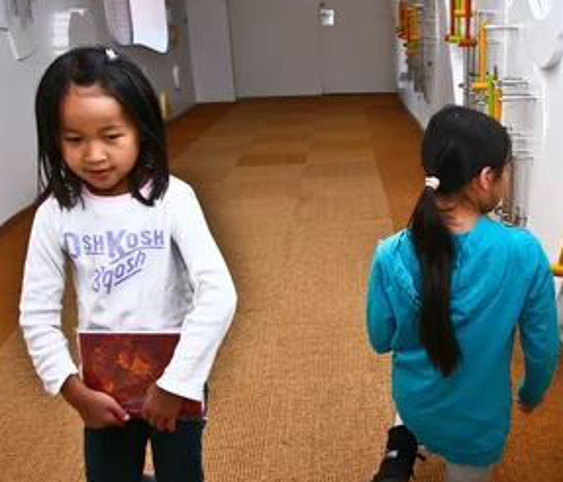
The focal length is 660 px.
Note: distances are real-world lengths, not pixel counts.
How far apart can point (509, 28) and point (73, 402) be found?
1.94 m

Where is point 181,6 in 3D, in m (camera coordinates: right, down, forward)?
(-1.11, -2.59, 7.25)

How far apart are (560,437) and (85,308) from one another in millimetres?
1226

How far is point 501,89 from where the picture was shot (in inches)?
88.5

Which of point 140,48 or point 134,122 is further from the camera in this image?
point 140,48

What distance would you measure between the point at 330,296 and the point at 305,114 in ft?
14.7

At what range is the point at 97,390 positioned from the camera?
986 mm

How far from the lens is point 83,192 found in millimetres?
987

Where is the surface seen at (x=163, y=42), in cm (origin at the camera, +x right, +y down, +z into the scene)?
(-113, -189, 625)

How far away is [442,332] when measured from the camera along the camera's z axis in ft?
3.44

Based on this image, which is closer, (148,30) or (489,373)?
(489,373)

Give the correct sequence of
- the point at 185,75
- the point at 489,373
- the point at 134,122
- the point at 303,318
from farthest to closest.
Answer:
the point at 185,75, the point at 303,318, the point at 489,373, the point at 134,122

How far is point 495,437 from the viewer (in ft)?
3.85

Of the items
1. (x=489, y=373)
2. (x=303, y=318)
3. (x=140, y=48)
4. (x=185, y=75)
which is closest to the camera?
(x=489, y=373)

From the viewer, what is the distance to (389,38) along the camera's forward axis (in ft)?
25.7

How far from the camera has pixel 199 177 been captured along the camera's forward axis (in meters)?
4.36

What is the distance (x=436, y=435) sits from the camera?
1185mm

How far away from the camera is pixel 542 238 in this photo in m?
2.02

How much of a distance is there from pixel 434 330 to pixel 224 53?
720 cm

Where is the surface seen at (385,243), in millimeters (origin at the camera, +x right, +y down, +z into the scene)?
(174, 5, 1107)

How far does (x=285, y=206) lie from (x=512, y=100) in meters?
1.54

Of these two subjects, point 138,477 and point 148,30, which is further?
point 148,30

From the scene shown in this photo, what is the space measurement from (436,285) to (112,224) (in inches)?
19.7
